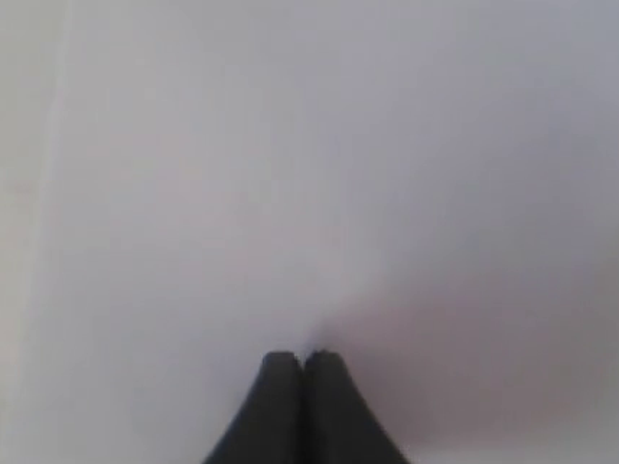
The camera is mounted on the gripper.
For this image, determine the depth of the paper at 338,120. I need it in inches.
5 in
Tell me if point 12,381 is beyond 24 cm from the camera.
no
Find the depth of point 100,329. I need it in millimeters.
123 mm
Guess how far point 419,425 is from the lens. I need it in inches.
5 in
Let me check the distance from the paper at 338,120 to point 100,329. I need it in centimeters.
6 cm
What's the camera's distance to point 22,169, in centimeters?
12 cm
